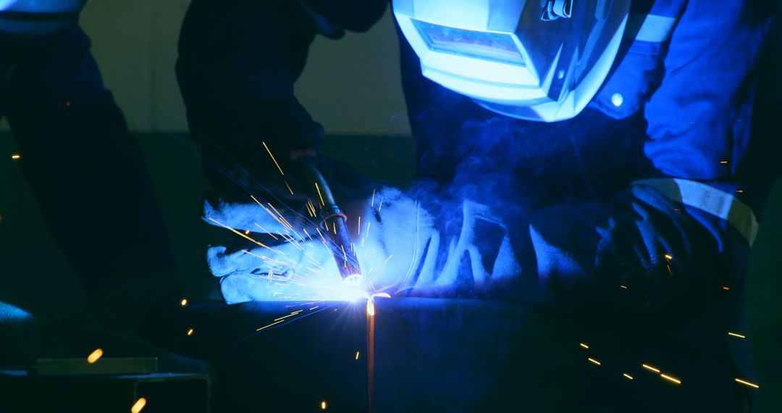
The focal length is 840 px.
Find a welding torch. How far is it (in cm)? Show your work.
Location: (332, 222)
Edges: (305, 156), (358, 285)
Size in pixels = sqrt((358 - 305)^2 + (285 - 156)^2) = 139 px
Physical size: about 12.9 cm
Distance from the camera = focal length * physical size / size in pixels = 840 * 12.9 / 139 = 78.0 cm
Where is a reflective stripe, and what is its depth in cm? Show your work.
Location: (709, 203)
Edges: (635, 181), (759, 225)
Size in pixels = sqrt((759 - 635)^2 + (225 - 181)^2) = 132 px
Physical size: about 13.2 cm
Distance from the camera = focal length * physical size / size in pixels = 840 * 13.2 / 132 = 84.0 cm
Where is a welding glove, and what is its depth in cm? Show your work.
Location: (378, 252)
Edges: (208, 252), (511, 252)
Size in pixels = 511 - 208 = 303 px
Physical size: about 29.9 cm
Distance from the camera = focal length * physical size / size in pixels = 840 * 29.9 / 303 = 82.9 cm
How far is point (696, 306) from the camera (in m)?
0.838
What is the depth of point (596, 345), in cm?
79.7
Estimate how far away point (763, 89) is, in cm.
89.6
